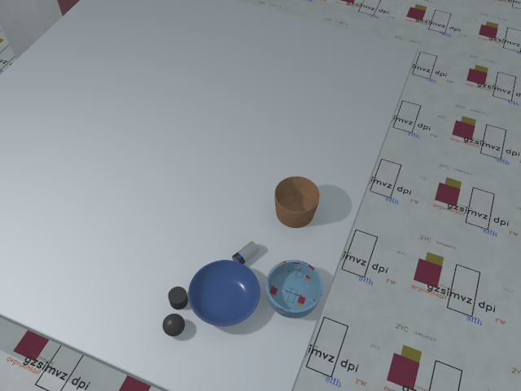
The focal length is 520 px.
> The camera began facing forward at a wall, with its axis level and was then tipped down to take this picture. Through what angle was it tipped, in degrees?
54
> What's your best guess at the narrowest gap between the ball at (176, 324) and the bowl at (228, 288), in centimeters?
2.2
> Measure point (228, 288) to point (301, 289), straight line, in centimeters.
13.9
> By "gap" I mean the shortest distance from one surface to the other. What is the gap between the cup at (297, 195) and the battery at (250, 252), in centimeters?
8.0
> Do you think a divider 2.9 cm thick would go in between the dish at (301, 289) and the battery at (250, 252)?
Yep
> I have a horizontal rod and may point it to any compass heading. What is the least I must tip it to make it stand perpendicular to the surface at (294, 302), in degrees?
90
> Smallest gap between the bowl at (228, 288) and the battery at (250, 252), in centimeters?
1.0
